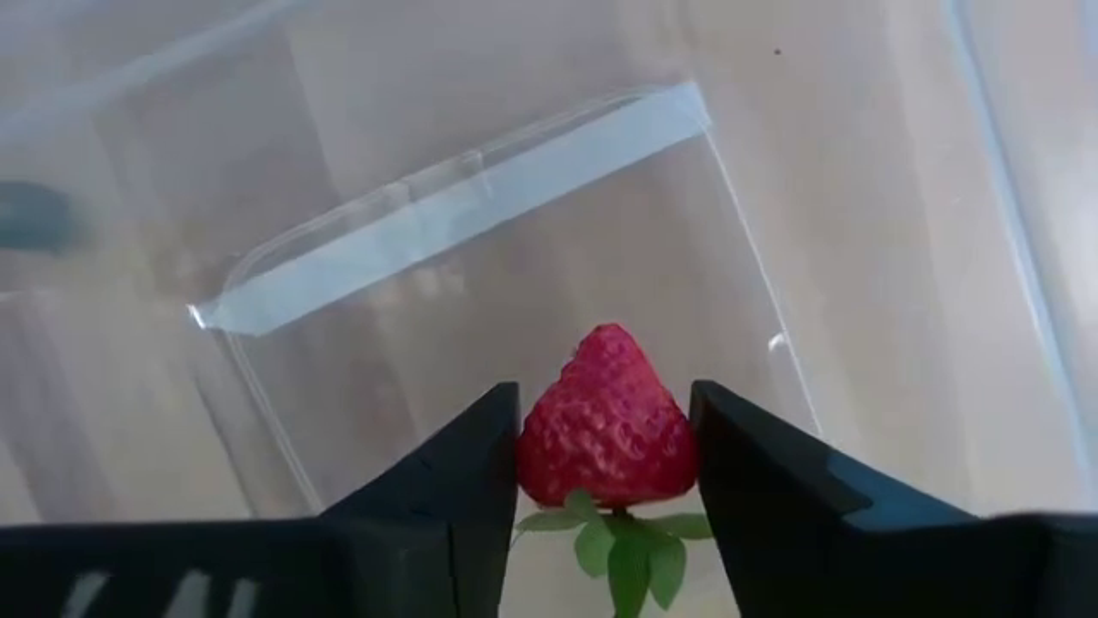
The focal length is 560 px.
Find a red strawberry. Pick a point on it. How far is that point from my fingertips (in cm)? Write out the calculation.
Where the fingertips would meet: at (614, 406), depth ≈ 10.9 cm
Red strawberry: at (608, 445), depth ≈ 8.8 cm
Ahead = object depth − fingertip depth = 8.8 − 10.9 = -2.1 cm
Right of the fingertips ≈ -0.3 cm
Down from the fingertips ≈ 0.3 cm
Total distance = √(ahead² + right² + down²) = √((-2.1)² + (-0.3)² + 0.3²) = 2.1 cm
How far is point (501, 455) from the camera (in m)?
0.082
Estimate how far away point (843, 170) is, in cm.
13.6
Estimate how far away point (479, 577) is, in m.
0.073
